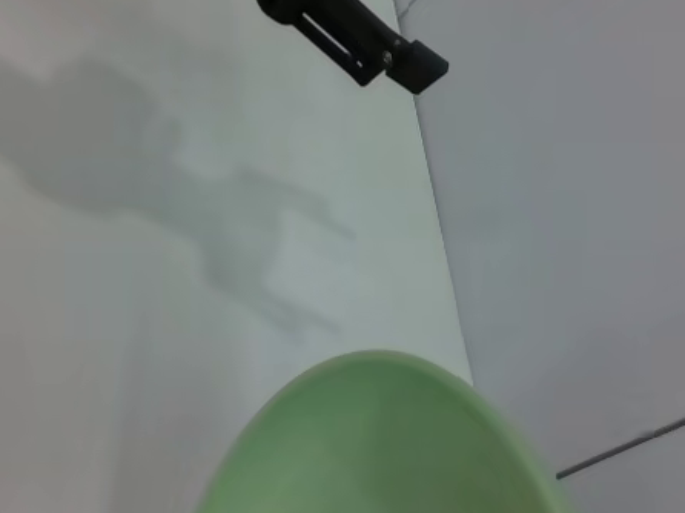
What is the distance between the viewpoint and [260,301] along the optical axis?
524 mm

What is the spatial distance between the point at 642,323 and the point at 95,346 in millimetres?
282

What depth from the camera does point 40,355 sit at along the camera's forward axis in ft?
1.415

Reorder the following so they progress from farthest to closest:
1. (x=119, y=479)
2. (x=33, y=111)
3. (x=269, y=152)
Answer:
1. (x=269, y=152)
2. (x=33, y=111)
3. (x=119, y=479)

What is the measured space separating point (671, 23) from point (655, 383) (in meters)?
0.201

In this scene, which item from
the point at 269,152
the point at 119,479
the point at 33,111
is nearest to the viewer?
the point at 119,479

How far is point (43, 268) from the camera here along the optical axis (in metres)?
0.454

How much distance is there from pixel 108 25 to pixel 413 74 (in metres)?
0.282

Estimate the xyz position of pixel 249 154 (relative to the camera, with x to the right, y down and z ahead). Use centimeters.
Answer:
(-5.8, -6.4, 57.7)

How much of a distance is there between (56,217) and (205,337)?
0.316 feet

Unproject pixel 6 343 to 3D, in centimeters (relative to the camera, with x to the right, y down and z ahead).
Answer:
(-14.9, 3.8, 42.5)

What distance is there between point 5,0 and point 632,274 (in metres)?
0.378

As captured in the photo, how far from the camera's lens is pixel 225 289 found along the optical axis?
0.513m

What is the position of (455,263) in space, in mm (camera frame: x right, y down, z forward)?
(77, 5, 634)

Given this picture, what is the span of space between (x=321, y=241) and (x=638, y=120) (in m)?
0.201

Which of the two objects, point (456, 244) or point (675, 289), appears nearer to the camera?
point (675, 289)

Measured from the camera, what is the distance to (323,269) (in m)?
0.567

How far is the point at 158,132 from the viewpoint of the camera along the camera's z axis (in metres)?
0.540

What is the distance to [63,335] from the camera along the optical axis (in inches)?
17.44

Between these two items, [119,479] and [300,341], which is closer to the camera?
[119,479]

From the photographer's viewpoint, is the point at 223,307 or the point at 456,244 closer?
the point at 223,307

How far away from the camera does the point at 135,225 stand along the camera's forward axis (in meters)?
0.498

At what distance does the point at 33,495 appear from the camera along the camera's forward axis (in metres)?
0.400
